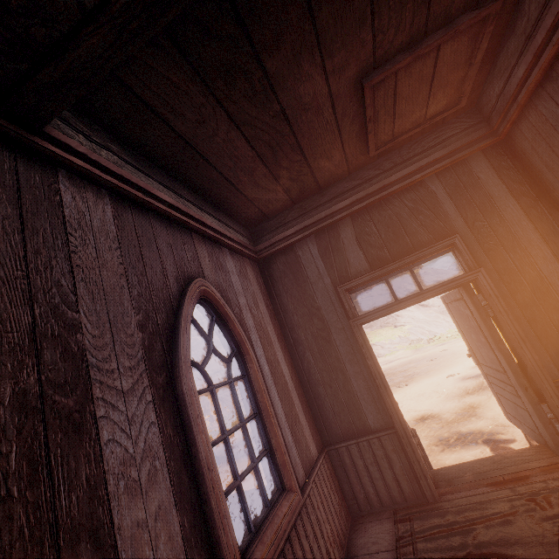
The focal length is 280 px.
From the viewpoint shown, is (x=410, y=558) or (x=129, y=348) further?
(x=410, y=558)

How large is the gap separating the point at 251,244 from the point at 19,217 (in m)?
3.27

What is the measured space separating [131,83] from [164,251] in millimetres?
1276

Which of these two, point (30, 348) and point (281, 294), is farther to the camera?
point (281, 294)

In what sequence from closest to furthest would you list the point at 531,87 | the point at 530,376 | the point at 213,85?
the point at 213,85, the point at 531,87, the point at 530,376

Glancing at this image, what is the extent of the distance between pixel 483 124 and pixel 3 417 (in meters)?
5.33

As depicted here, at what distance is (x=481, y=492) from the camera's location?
10.4 feet

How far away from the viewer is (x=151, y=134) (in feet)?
8.24

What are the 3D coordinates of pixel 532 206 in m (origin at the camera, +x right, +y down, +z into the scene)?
(3.13, -0.90, 3.46)

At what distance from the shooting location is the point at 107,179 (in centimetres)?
208

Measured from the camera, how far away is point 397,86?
2.92 m

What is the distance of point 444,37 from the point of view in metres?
2.55

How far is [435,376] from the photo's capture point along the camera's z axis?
13.3 meters

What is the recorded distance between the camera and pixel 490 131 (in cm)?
367

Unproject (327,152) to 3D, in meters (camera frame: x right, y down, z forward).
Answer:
(0.61, -1.64, 3.61)

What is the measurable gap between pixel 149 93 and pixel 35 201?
1229 mm

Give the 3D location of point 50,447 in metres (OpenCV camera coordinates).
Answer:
(-0.97, 0.71, 1.18)

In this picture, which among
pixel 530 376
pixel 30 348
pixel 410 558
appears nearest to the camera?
pixel 30 348

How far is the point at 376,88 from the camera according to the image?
285 centimetres

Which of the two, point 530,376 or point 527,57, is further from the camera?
point 530,376

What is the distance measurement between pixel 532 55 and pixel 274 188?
115 inches

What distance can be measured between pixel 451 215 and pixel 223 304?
322cm

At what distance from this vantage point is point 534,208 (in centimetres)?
345
